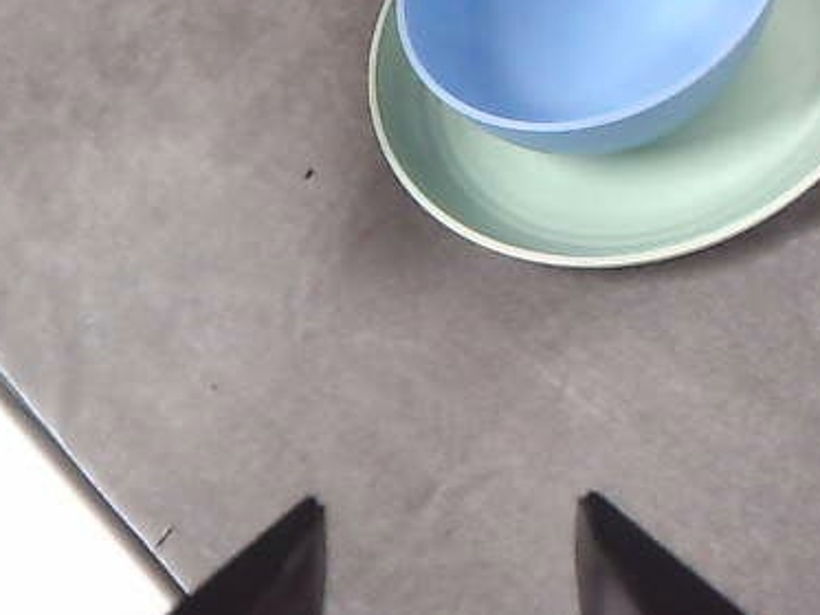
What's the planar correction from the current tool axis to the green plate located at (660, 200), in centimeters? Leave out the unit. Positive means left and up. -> [-7.8, -2.8]
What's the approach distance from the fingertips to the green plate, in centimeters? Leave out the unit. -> 24.4
